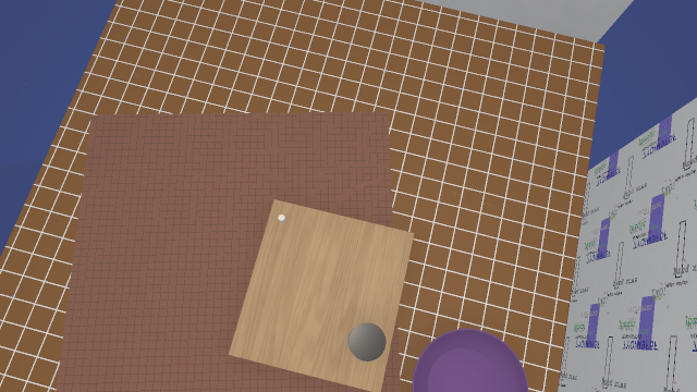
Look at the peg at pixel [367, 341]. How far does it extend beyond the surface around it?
About 6.1 cm.
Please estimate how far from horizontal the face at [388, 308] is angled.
About 0°.
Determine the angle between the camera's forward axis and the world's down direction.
About 16°.
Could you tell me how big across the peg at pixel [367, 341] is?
About 4.2 cm.
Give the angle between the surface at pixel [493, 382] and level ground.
About 1°.
